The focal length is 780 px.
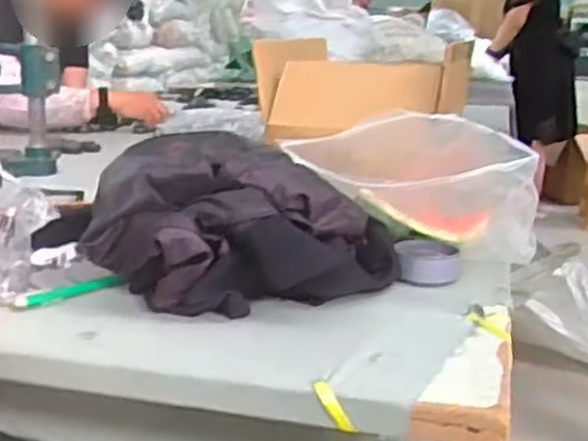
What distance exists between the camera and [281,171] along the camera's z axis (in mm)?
686

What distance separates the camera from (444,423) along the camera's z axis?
520 millimetres

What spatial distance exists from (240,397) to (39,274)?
30.5 cm

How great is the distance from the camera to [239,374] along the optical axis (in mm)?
559

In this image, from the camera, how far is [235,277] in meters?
0.651

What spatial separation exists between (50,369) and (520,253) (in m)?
0.484

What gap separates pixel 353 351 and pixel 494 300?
18.9 cm

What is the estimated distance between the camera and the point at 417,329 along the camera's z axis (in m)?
0.658

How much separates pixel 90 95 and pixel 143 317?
1.117m

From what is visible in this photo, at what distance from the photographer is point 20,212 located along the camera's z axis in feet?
2.445

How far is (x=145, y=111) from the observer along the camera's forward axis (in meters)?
1.682

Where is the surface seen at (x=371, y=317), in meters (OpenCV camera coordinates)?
(0.067, 0.085, 0.681)

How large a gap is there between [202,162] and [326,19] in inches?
61.77

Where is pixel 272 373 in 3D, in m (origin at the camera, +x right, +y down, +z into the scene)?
(-0.016, 0.110, 0.560)

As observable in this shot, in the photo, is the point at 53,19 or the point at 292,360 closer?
the point at 292,360

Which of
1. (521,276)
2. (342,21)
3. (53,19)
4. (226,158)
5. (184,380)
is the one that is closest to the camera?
(184,380)

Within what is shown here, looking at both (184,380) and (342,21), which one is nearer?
(184,380)

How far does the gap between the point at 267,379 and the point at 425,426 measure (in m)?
0.114

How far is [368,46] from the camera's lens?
2156mm

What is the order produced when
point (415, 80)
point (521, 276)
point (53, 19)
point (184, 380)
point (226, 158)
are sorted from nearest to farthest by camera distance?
point (184, 380) < point (226, 158) < point (415, 80) < point (521, 276) < point (53, 19)

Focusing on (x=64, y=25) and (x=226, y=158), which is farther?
(x=64, y=25)

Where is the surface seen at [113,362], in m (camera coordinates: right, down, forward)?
(-0.134, 0.106, 0.581)

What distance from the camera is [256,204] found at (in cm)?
66.4
